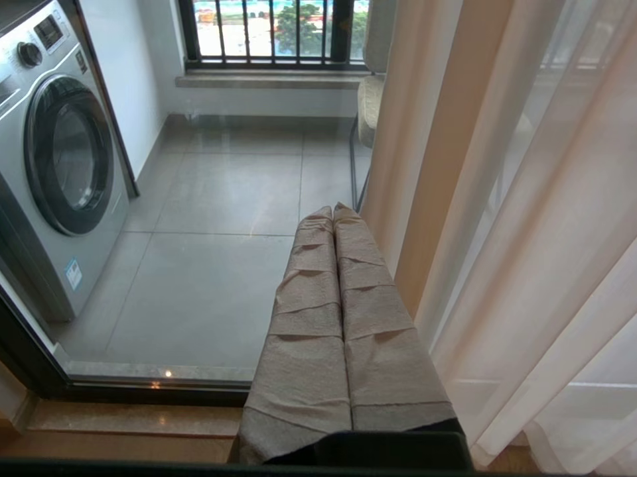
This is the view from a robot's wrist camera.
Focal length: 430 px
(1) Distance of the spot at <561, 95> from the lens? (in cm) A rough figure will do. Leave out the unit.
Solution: 43
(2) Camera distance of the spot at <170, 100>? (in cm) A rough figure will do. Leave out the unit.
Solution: 199
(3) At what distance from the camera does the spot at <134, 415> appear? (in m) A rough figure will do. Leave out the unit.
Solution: 1.12
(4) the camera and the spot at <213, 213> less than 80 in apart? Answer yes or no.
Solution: Yes.
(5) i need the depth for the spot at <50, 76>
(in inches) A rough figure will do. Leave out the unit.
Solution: 43
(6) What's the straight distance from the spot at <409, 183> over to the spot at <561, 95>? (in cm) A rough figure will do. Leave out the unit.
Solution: 17
